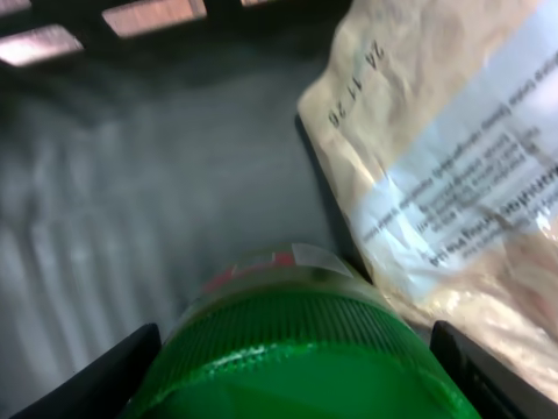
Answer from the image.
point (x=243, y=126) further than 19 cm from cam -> no
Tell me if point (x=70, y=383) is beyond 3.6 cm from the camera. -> yes
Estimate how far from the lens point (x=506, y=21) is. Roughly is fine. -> Point (x=506, y=21) sits about 6 cm away.
